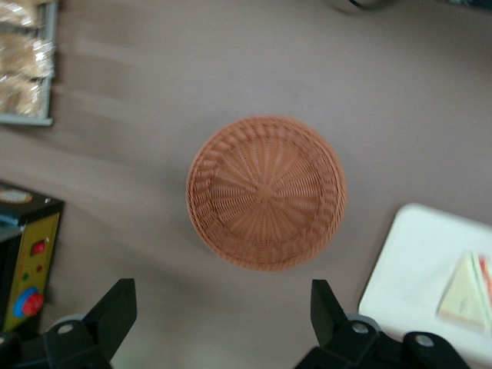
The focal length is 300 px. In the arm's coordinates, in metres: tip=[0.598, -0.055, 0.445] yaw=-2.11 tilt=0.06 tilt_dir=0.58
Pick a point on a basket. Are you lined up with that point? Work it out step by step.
Basket: at (265, 186)
Spot straight below the gripper: (252, 184)
Error right in the image: about 0.025 m
Error up in the image: about -0.004 m
Image right, in the arm's axes = (cos(yaw), sin(yaw)) = (cos(-2.11), sin(-2.11)) = (-0.513, -0.858)
Image up, in the arm's axes = (-sin(yaw), cos(yaw)) = (0.858, -0.513)
Move = error right * image right + error up * image up = 0.025 * (-0.513, -0.858) + (-0.004) * (0.858, -0.513) = (-0.016, -0.019) m
New position = tip + move = (0.598, -0.055) + (-0.016, -0.019) = (0.582, -0.074) m
Distance to move = sqrt((-0.016)^2 + (-0.019)^2) = 0.025 m
Lined up (within 0.02 m)? 0.025 >= 0.02, so no
